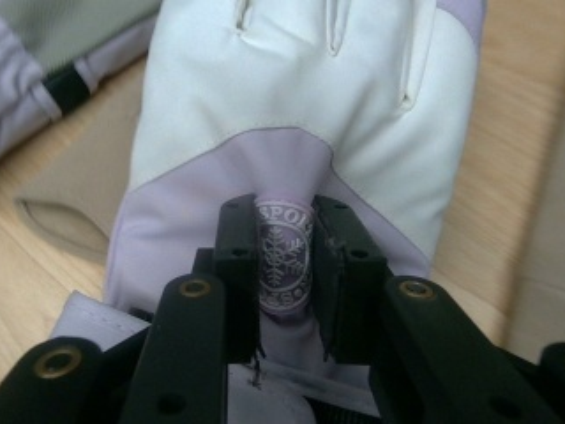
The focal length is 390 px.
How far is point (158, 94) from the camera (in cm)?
10.5
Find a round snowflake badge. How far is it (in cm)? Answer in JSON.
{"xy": [281, 258], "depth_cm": 9.0}
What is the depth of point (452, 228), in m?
0.148
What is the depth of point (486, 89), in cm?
17.3
